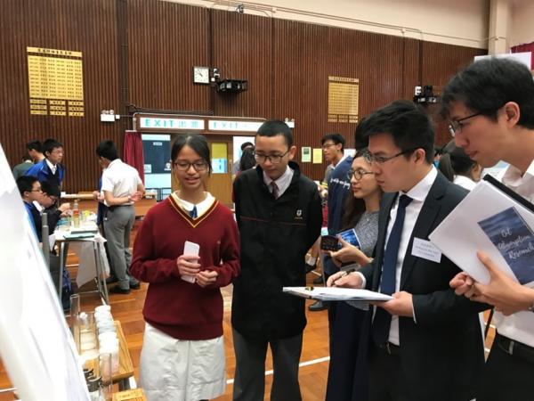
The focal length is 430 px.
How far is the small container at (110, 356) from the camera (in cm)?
169.0
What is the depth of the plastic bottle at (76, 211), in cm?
482.0
